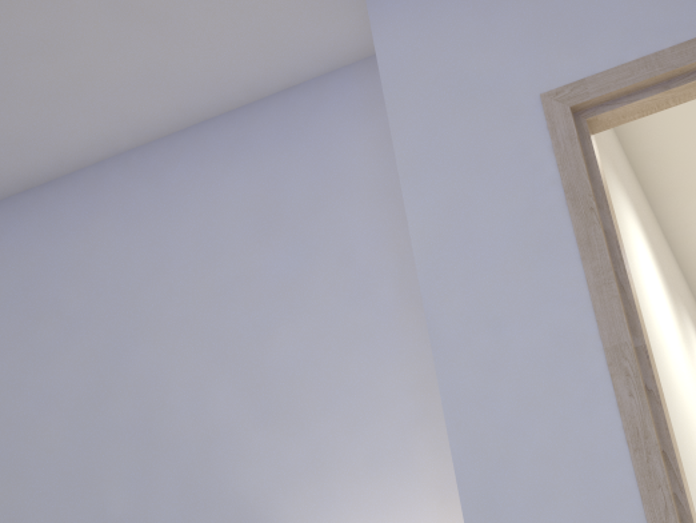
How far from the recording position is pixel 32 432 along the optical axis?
274 cm

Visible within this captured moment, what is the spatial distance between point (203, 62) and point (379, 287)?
0.65 m

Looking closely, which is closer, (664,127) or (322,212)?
(322,212)

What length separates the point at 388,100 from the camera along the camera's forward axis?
2.28 m

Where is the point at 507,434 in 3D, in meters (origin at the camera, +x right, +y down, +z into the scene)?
(0.26, 0.29, 1.94)

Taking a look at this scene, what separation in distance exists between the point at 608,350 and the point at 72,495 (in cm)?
131

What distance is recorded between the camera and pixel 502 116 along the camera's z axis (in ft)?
7.09

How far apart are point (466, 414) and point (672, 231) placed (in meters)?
2.02

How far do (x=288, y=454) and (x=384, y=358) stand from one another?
11.1 inches

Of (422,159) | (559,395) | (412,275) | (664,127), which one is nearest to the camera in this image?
(559,395)

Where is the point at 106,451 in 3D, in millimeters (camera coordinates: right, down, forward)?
(-536, 422, 2632)

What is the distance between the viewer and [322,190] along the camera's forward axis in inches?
104

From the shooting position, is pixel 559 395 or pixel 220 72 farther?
pixel 220 72

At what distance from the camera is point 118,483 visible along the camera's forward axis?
2.59 m

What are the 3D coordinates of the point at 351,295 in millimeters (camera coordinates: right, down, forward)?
(8, 73, 2513)

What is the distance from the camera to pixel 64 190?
2.96 meters

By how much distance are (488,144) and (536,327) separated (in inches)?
14.6

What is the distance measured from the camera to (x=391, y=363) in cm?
241

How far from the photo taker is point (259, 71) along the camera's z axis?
8.90 feet

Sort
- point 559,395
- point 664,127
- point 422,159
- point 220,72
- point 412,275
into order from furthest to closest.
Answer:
1. point 664,127
2. point 220,72
3. point 412,275
4. point 422,159
5. point 559,395

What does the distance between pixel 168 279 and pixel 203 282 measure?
0.10 meters

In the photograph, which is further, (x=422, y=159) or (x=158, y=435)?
(x=158, y=435)

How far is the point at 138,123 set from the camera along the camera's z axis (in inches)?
111
